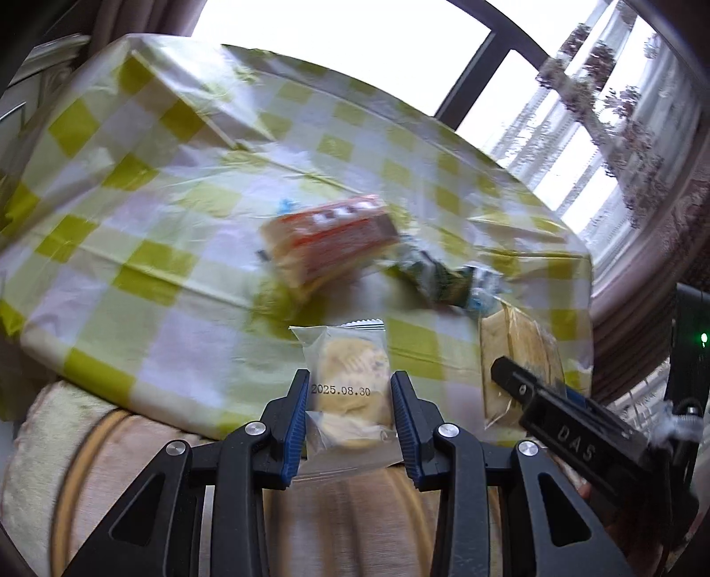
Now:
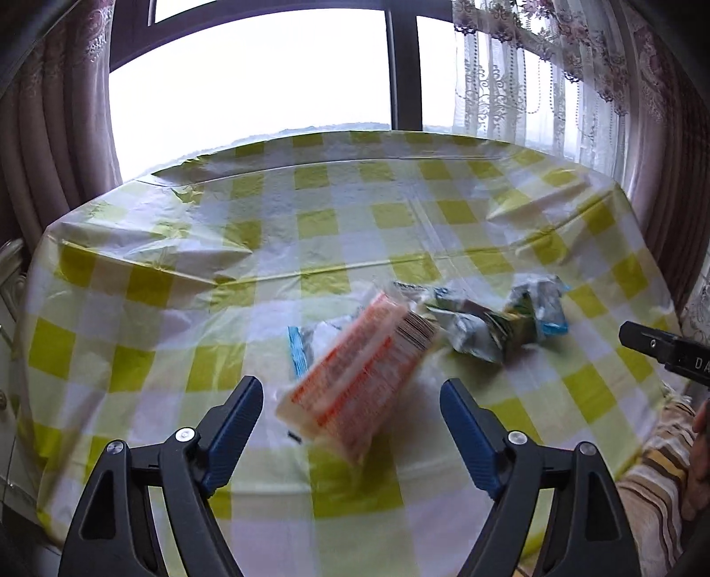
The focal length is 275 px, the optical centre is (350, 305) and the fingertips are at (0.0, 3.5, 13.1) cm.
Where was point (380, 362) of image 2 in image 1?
[356, 229]
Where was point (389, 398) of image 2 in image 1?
[351, 254]
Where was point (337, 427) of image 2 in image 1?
[307, 252]
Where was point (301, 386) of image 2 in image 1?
[291, 216]
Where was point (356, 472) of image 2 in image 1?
[295, 309]
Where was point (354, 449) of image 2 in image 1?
[311, 276]
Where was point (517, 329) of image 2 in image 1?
[456, 286]
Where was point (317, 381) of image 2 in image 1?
[304, 218]
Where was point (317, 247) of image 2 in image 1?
[327, 163]
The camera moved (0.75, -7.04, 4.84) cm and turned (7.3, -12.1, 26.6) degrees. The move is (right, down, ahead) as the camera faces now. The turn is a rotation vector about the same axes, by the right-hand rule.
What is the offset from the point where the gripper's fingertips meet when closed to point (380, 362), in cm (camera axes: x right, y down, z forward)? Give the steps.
Match in image 1: (356, 229)
Lens distortion: small
Without the rotation = (356, 229) rotated by (-7.3, 12.1, -26.6) degrees = (385, 256)
Parallax in y = 256 − 362 = -106 px
Pixels from centre = 256 − 305 = -49 px
Depth = (focal length × move down − pixels from centre × move ahead) ÷ parallax = (275 × (-7.04) − (-49) × 4.84) ÷ (-106) = (-1936 − (-237.16)) ÷ (-106) = -1698.84 ÷ (-106) = 16.0 cm
Right of the camera = (x − centre x) × depth ÷ focal length = (380 − 350) × 16.0 ÷ 275 = 1.7 cm
Down from the camera = (y − centre y) × depth ÷ focal length = (362 − 305) × 16.0 ÷ 275 = 3.3 cm
Offset = (right, down, depth) − fingertips = (1.7, 3.3, 16.0) − (0.0, 3.5, 13.1) = (1.7, -0.2, 2.9) cm
Between the fingers? no
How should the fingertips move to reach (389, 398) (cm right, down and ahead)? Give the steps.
Match in image 1: (351, 254)
Lens distortion: small
Without the rotation = (351, 254) rotated by (-7.3, 12.1, -26.6) degrees = (392, 280)
Parallax in y = 280 − 398 = -118 px
Pixels from centre = 280 − 305 = -25 px
Depth = (focal length × move down − pixels from centre × move ahead) ÷ parallax = (275 × (-7.04) − (-25) × 4.84) ÷ (-118) = (-1936 − (-121)) ÷ (-118) = -1815 ÷ (-118) = 15.4 cm
Right of the camera ≈ 2.3 cm
Down from the camera ≈ 5.4 cm
Offset = (right, down, depth) − fingertips = (2.3, 5.4, 15.4) − (0.0, 3.5, 13.1) = (2.3, 1.9, 2.3) cm
Between the fingers? no
